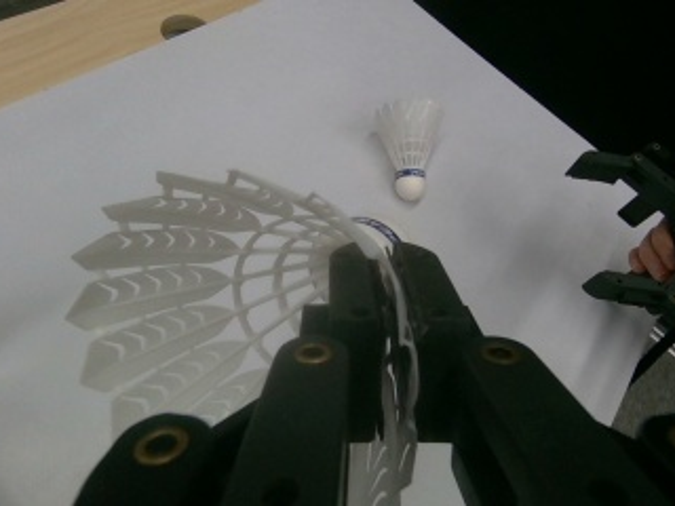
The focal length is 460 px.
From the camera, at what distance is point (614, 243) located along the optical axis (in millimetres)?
453

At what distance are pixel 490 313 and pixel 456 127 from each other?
197mm

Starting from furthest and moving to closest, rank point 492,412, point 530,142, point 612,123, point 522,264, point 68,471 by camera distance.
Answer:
point 612,123 → point 530,142 → point 522,264 → point 68,471 → point 492,412

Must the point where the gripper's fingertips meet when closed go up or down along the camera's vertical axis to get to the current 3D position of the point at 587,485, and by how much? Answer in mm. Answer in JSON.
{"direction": "down", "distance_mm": 17}

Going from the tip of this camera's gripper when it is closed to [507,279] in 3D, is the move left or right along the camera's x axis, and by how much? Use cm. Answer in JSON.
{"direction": "right", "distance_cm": 13.8}

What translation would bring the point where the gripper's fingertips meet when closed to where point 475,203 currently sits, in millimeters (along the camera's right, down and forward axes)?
(119, -54, 312)

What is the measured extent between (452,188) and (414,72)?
0.476 ft

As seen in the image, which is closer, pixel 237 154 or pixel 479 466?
pixel 479 466

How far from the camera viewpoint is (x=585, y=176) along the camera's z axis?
34.2 cm

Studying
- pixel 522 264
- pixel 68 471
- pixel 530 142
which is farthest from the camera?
pixel 530 142

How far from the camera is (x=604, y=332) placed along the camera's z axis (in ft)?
1.317

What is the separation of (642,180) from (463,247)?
140 mm

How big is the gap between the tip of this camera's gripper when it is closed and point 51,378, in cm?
24.6

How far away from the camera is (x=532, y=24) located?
59.9cm

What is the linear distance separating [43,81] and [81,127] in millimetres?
77

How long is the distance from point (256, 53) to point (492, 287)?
0.305 m

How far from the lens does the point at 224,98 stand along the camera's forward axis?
39.8cm

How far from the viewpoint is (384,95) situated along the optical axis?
1.496 ft

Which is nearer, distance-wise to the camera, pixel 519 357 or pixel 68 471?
pixel 519 357

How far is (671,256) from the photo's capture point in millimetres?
326

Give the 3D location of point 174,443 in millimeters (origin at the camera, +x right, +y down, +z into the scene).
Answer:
(-21, 25, 59)

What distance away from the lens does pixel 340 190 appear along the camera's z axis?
389 millimetres

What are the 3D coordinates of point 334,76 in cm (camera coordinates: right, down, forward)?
(-0.3, -17.3, 44.8)

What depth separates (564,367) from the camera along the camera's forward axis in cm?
37.4

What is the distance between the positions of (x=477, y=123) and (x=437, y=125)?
100 mm

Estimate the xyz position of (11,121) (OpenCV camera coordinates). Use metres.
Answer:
(-0.239, -0.097, 0.332)
